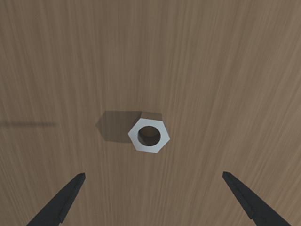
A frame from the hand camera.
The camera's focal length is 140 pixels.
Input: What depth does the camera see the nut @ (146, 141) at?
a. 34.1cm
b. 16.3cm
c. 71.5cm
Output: b
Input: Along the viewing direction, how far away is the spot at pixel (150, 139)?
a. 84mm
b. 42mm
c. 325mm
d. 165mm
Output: d
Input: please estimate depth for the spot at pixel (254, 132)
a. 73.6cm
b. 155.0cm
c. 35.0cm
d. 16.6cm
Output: d
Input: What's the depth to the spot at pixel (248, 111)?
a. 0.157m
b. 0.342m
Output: a
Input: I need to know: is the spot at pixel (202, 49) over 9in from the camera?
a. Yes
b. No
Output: b
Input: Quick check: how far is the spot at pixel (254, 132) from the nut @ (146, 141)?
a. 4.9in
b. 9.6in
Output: a
